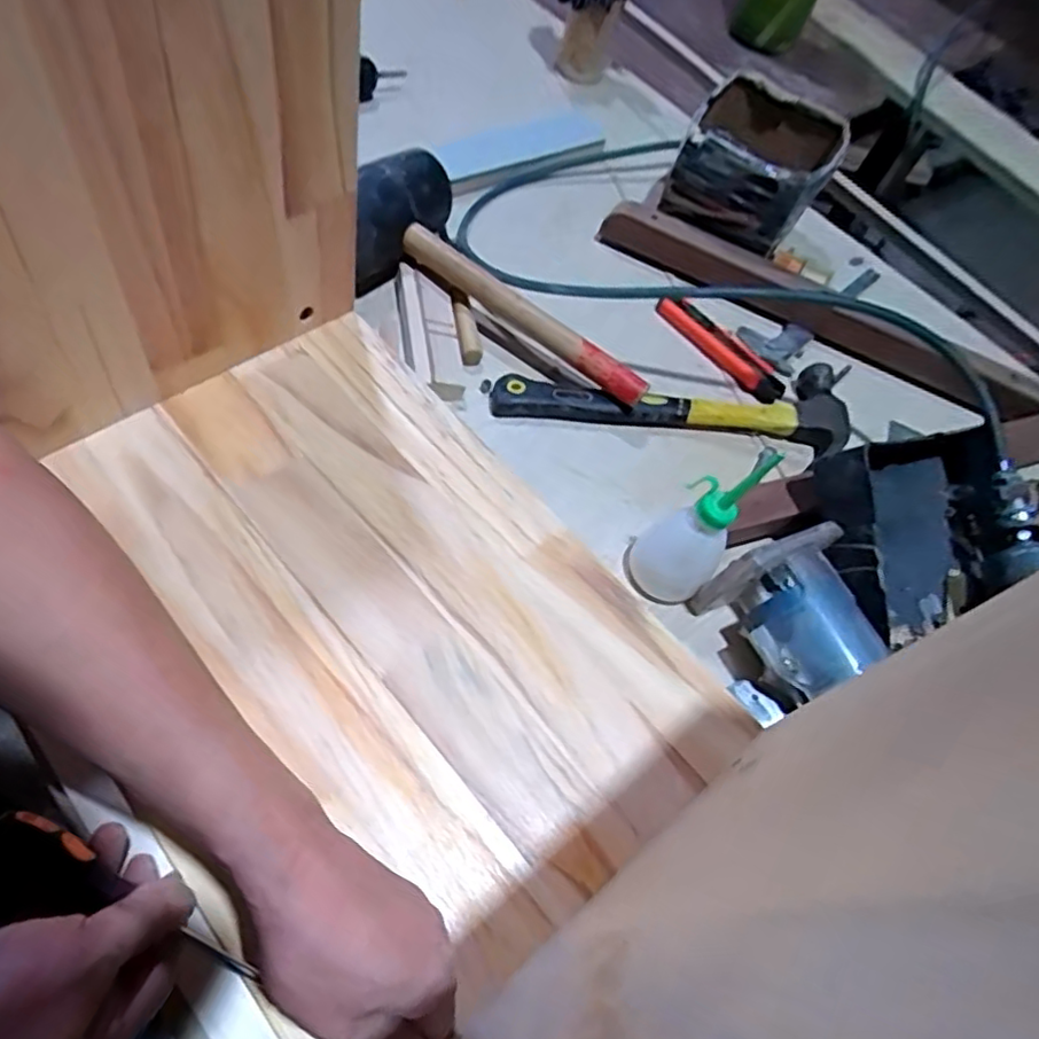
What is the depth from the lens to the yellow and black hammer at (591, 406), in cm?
62.6
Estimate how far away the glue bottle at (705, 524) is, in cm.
49.8
